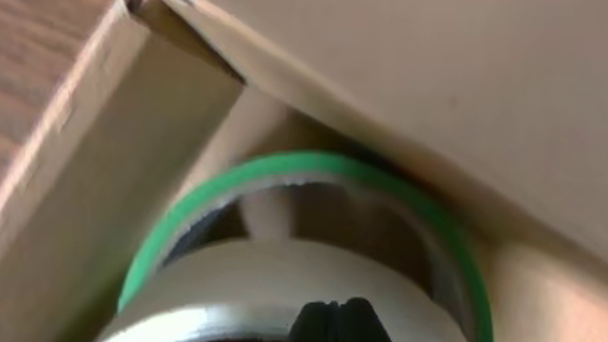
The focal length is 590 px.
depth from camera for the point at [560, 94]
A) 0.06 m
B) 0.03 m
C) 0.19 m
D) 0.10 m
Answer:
D
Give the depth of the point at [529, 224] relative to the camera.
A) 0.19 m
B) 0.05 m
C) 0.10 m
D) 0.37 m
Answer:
C
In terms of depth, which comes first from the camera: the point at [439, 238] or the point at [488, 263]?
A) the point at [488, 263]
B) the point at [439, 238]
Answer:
B
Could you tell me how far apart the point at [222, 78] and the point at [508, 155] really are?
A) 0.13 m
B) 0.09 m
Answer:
B
